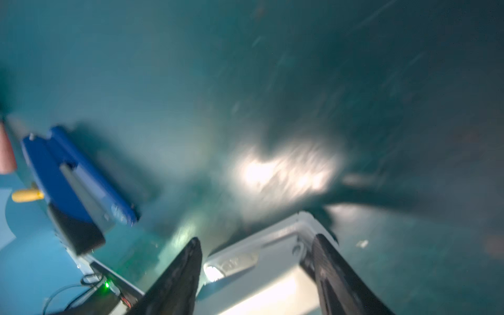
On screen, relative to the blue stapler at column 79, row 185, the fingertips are lower.
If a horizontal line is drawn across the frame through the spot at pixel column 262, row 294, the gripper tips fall above it.
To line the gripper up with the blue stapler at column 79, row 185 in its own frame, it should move 21cm to the left and 5cm down.
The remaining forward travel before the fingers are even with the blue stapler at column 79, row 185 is 11cm.
